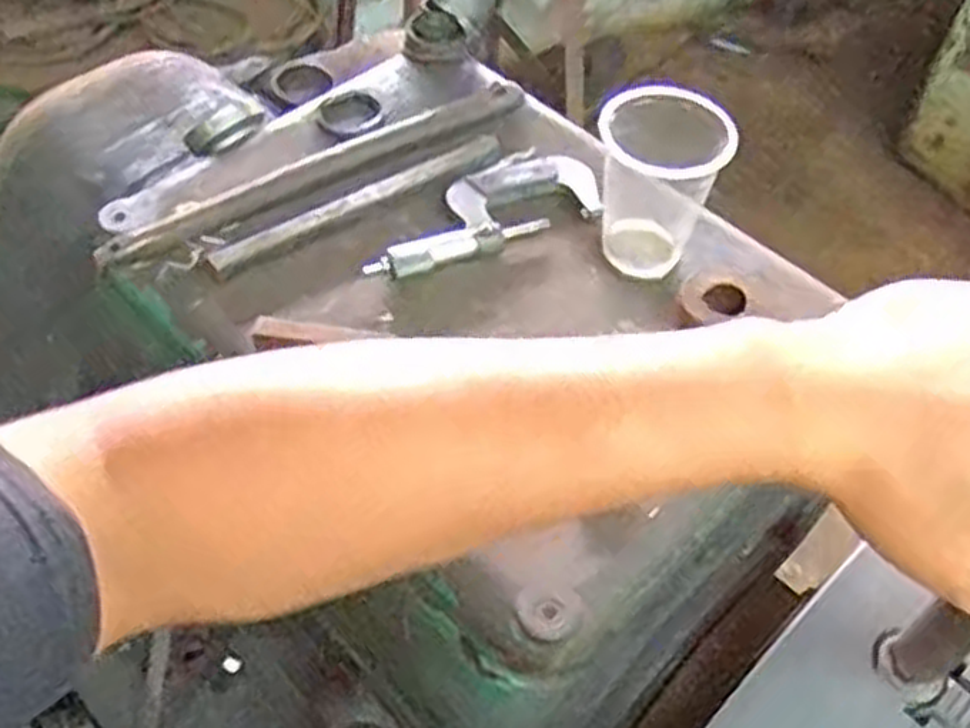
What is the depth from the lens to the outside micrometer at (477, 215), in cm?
60.7
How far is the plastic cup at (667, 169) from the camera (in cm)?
56.8
